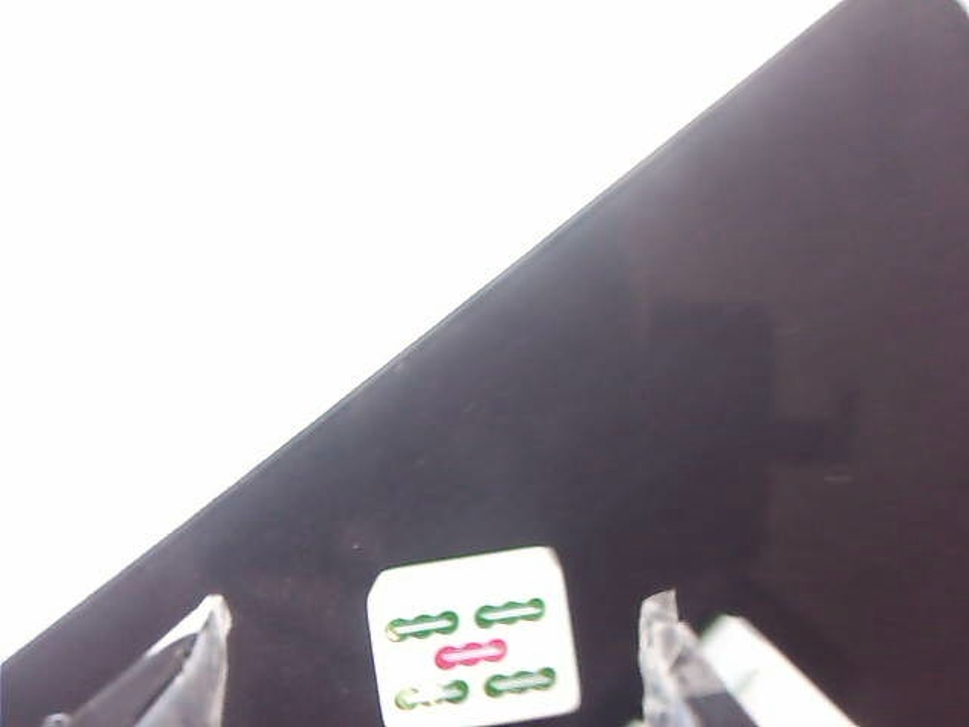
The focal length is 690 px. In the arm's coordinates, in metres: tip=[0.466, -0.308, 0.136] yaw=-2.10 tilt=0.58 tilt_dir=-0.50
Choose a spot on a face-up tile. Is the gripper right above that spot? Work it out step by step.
Face-up tile: at (474, 656)
Spot straight below the gripper: (465, 532)
Offset right in the image ≈ 0.005 m
Offset up in the image ≈ -0.024 m
Image right, in the arm's axes = (cos(yaw), sin(yaw)) = (cos(-2.10), sin(-2.10)) = (-0.505, -0.863)
Image up, in the arm's axes = (-sin(yaw), cos(yaw)) = (0.863, -0.505)
Move = offset right × image right + offset up × image up = 0.005 × (-0.505, -0.863) + (-0.024) × (0.863, -0.505) = (-0.023, 0.008) m
New position = tip + move = (0.466, -0.308) + (-0.023, 0.008) = (0.443, -0.300) m
Distance to move = √((-0.023)² + 0.008²) = 0.024 m
Lined up (within 0.02 m)? 0.024 ≥ 0.02, so no
